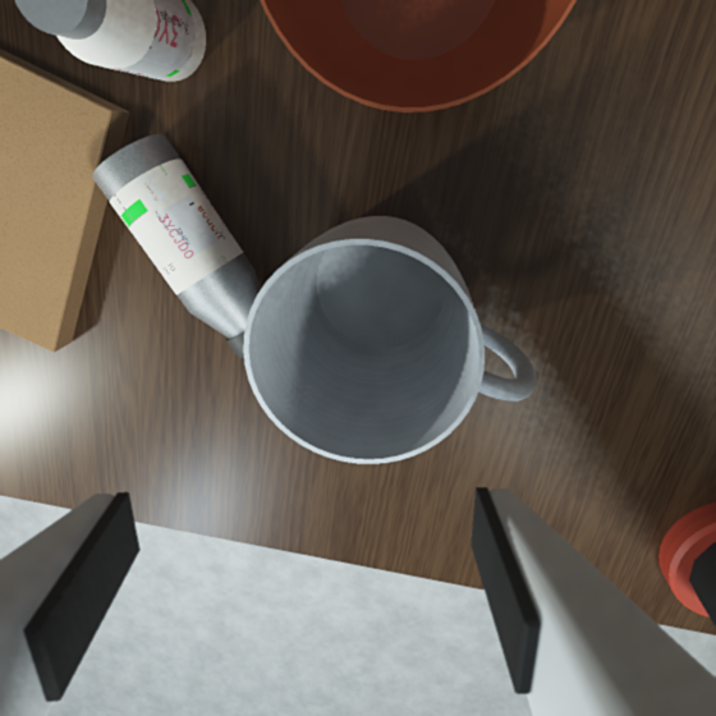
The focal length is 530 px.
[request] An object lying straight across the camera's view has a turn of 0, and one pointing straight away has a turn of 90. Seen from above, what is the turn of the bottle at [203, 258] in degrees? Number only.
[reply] 59
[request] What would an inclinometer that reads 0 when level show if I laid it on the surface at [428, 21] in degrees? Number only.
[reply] 0
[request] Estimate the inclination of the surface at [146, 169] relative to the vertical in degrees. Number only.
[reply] 56
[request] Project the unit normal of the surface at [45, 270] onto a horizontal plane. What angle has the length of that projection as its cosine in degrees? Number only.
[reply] 90
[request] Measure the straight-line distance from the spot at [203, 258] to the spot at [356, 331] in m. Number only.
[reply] 0.103
